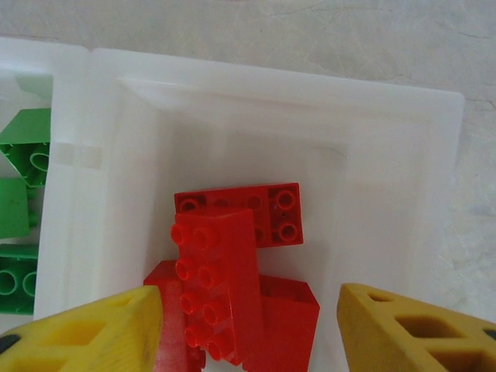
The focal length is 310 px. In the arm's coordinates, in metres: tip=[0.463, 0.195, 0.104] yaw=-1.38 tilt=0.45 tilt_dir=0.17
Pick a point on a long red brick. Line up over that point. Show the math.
Long red brick: at (217, 287)
Where the gripper would land: (247, 266)
Gap right in the picture ≈ -0.013 m
Gap up in the picture ≈ -0.009 m
Picture right, in the arm's axes = (cos(yaw), sin(yaw)) = (cos(-1.38), sin(-1.38)) = (0.190, -0.982)
Picture up, in the arm's axes = (-sin(yaw), cos(yaw)) = (0.982, 0.190)
Move = gap right · picture right + gap up · picture up = -0.013 · (0.190, -0.982) + (-0.009) · (0.982, 0.190) = (-0.011, 0.011) m
Goal = tip + move = (0.463, 0.195) + (-0.011, 0.011) = (0.452, 0.206) m
Length of the move = √((-0.011)² + 0.011²) = 0.016 m
Lined up to begin with (within 0.02 m)? 0.016 < 0.02, so yes
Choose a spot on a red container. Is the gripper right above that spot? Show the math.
Red container: at (372, 178)
Where the gripper would land: (247, 266)
Gap right in the picture ≈ 0.073 m
Gap up in the picture ≈ 0.038 m
Picture right, in the arm's axes = (cos(yaw), sin(yaw)) = (cos(-1.38), sin(-1.38)) = (0.190, -0.982)
Picture up, in the arm's axes = (-sin(yaw), cos(yaw)) = (0.982, 0.190)
Move = gap right · picture right + gap up · picture up = 0.073 · (0.190, -0.982) + 0.038 · (0.982, 0.190) = (0.051, -0.064) m
Goal = tip + move = (0.463, 0.195) + (0.051, -0.064) = (0.514, 0.131) m
Length of the move = √(0.051² + (-0.064)²) = 0.082 m
Lined up (within 0.02 m)? 0.082 ≥ 0.02, so no
